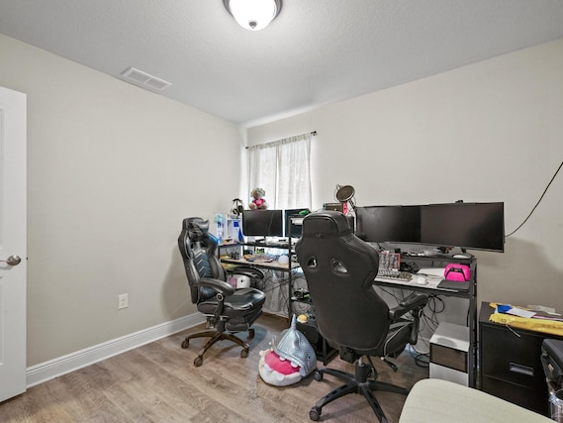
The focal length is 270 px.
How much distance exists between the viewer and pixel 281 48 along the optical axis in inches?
82.5

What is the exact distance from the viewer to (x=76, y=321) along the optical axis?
2.32 metres

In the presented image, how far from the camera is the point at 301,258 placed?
168 cm

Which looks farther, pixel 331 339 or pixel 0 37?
pixel 0 37

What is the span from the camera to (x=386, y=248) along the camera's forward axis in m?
2.60

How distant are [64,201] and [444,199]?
3.27 metres

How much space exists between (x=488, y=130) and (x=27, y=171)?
3670 mm

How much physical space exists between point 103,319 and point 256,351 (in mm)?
1416

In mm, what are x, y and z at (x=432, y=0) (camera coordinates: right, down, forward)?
(915, -1272, 1606)

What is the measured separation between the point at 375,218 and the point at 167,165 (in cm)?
227

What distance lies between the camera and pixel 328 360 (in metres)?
2.28

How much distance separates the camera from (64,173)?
2.28m

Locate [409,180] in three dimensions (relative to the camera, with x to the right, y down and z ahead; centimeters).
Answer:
(124, -30, 259)

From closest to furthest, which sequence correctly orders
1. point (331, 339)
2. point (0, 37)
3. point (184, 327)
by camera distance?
point (331, 339)
point (0, 37)
point (184, 327)

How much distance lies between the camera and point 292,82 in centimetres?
264

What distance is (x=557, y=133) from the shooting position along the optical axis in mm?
1954

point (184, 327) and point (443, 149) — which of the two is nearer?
point (443, 149)

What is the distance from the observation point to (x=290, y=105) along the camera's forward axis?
3.17 meters

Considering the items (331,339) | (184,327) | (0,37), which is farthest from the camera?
(184,327)

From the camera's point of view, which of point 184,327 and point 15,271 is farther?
point 184,327

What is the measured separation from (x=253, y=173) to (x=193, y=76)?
5.08 feet

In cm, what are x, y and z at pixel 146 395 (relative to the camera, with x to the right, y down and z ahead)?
(-94, 128, 191)

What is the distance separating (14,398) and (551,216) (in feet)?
13.3
